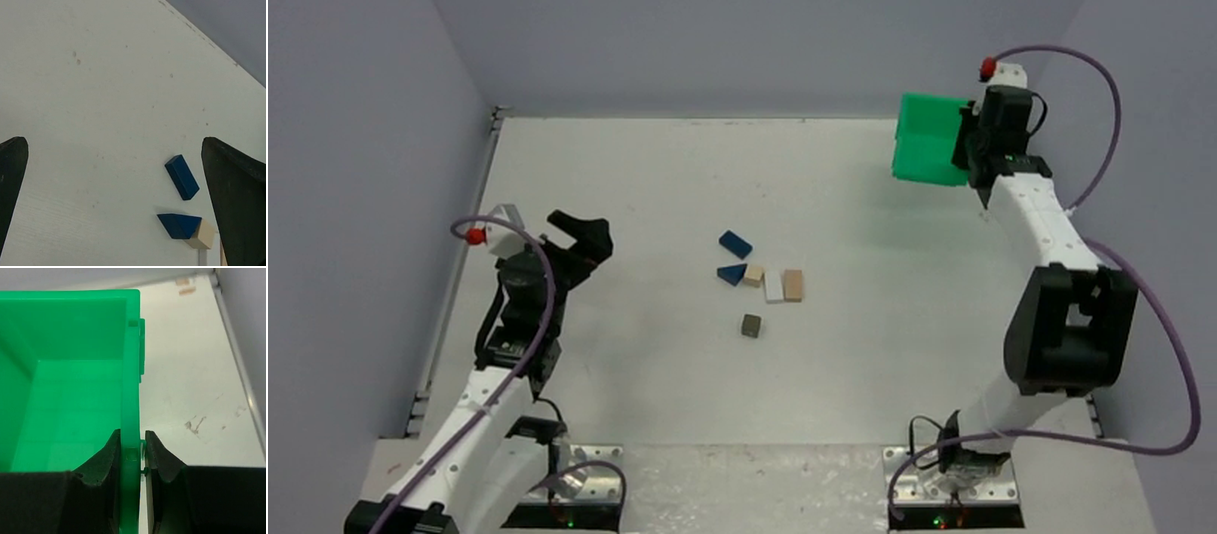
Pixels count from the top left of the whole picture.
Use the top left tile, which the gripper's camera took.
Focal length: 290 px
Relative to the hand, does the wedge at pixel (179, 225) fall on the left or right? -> Right, no doubt.
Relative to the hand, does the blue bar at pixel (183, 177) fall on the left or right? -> Right, no doubt.
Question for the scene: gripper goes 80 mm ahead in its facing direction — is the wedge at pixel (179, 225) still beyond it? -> no
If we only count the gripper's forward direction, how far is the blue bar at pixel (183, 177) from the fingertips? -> 12 cm ahead.
